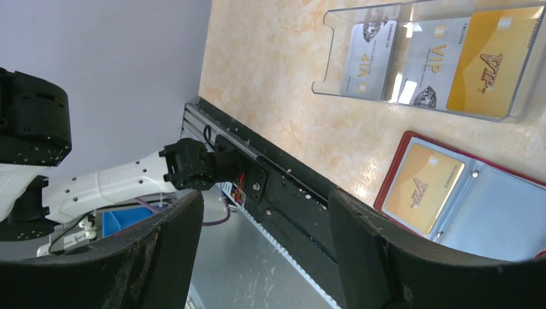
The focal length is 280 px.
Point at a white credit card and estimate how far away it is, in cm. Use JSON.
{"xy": [372, 35], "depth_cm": 32.5}
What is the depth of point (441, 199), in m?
0.282
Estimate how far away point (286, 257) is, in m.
0.474
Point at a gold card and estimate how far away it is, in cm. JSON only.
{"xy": [429, 170], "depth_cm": 29.0}
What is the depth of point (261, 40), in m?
0.513
